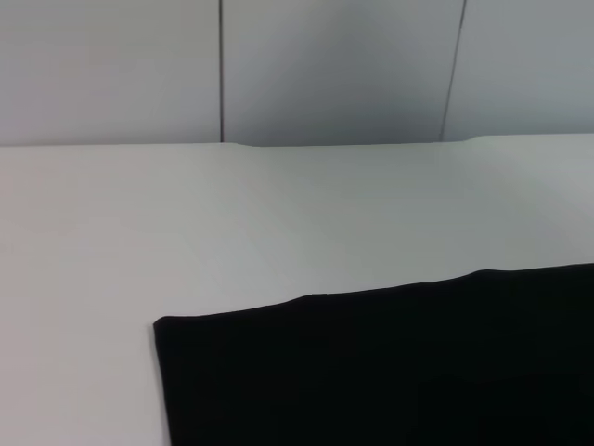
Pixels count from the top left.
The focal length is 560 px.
Is the surface at x=53, y=255 nearer to the point the photo was taken from than the surface at x=497, y=141?
A. No
B. Yes
B

Who's closer to the camera, the surface at x=265, y=138 or the surface at x=447, y=195?
A. the surface at x=265, y=138
B. the surface at x=447, y=195
B

I'd like the distance from the camera to the surface at x=56, y=408.
A. 142 mm
B. 215 mm
C. 328 mm
C

How far back from the lens is the surface at x=187, y=370?
A. 598 mm
B. 995 mm
C. 1655 mm
D. 360 mm
D

